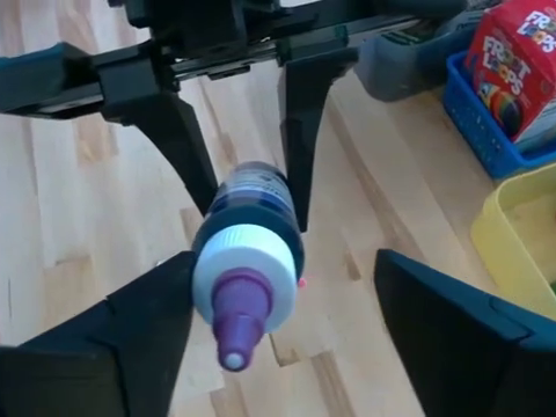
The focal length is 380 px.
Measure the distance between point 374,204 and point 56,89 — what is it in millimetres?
268

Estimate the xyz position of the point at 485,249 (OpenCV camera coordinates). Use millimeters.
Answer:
(165, 33, 307)

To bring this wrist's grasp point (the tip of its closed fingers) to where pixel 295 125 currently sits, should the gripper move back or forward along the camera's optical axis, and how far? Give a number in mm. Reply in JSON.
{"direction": "forward", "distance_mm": 47}

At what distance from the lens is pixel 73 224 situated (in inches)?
13.52

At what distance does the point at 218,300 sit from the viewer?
0.287 feet

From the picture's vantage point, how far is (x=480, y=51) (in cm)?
28.6

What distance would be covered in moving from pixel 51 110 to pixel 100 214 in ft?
0.652

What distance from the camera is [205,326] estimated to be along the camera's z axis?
1.009ft

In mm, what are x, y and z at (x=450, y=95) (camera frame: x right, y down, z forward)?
(154, -101, 345)

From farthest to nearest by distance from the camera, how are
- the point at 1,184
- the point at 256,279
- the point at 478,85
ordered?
the point at 1,184 > the point at 478,85 > the point at 256,279

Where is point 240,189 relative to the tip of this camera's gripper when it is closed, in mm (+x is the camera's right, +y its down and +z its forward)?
(-18, -25, 20)

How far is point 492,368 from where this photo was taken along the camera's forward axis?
0.212 ft

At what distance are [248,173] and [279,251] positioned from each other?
6.4 centimetres

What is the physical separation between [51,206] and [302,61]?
0.314 m

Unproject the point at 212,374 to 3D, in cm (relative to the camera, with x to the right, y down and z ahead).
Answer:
(-5.2, 13.1, 29.4)

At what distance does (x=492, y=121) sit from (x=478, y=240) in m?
0.095

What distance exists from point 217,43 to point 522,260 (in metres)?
0.242

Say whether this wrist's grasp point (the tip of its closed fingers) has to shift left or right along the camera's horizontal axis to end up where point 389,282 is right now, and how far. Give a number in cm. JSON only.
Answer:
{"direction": "right", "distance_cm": 2.5}

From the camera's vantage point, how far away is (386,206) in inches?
13.37

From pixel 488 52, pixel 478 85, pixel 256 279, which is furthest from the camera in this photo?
pixel 478 85

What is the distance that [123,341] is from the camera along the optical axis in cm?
6.0

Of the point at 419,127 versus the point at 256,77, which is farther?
the point at 256,77

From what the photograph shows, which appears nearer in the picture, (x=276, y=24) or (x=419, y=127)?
(x=276, y=24)

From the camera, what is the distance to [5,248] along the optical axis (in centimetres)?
33.7

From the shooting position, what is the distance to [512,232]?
0.260m

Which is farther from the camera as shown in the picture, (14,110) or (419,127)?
(419,127)

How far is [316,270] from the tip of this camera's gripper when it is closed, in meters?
0.216
